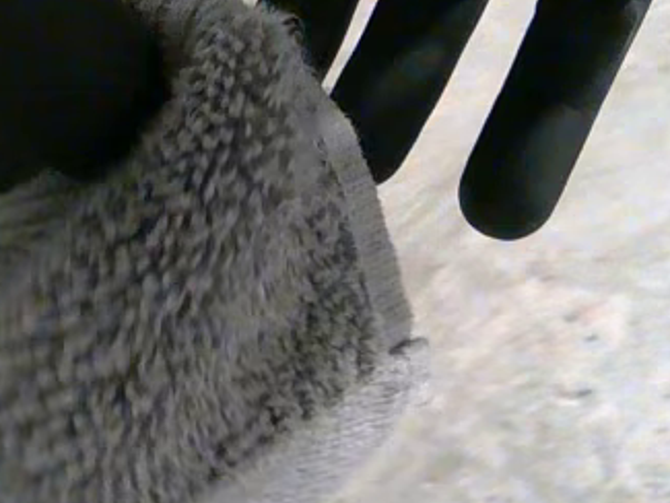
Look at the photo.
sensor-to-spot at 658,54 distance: 719 millimetres.
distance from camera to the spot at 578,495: 625 millimetres.
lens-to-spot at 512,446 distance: 645 millimetres.
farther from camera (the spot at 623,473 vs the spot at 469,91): The spot at 469,91.
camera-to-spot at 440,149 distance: 735 millimetres.
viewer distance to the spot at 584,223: 687 millimetres.
